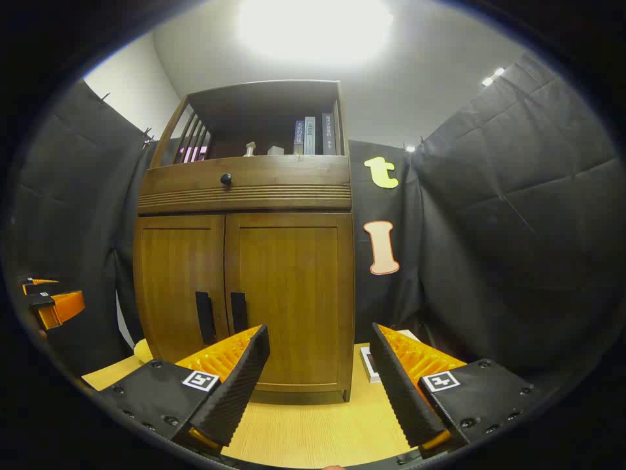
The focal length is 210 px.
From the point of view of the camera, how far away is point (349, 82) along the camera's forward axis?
1189 millimetres

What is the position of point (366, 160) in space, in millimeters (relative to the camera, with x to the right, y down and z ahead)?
(346, -551, 1257)

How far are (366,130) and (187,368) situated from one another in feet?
5.399

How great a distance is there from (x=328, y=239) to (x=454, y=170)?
88.1cm

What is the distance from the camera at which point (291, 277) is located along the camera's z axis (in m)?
0.425

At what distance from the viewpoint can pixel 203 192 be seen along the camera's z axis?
445 millimetres

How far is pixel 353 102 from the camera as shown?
4.172 feet

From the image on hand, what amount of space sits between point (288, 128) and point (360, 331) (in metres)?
1.224

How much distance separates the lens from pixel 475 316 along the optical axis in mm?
623

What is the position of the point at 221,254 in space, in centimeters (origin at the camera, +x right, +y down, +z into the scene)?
(-20.0, 4.8, 42.4)

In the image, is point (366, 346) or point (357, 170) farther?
point (357, 170)

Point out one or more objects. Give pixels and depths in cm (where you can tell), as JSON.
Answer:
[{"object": "closed cabinet", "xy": [248, 287], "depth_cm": 41.8}, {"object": "pale wooden floor", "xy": [308, 431]}]

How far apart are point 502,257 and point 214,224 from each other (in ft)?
3.120

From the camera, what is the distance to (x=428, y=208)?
1041mm

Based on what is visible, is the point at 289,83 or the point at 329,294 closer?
the point at 329,294

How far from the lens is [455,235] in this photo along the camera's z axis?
2.732ft

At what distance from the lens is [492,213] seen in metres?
0.610

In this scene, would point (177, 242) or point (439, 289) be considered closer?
point (177, 242)
